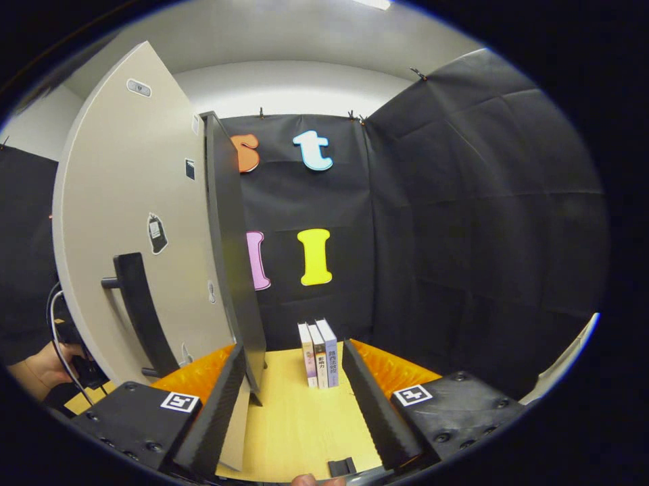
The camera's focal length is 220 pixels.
The spot at (306,140) has a depth from the camera of 38.6 inches.
The spot at (355,189) sits 41.6 inches from the camera.
Between the spot at (258,118) and the spot at (124,324), the one closer to the camera is the spot at (124,324).
The spot at (284,162) is at a depth of 37.6 inches.
Between the spot at (328,196) and the spot at (459,192), the one that comes first in depth is the spot at (459,192).
A string stretched from the spot at (124,324) to the spot at (306,140) would measure 43.4 inches.
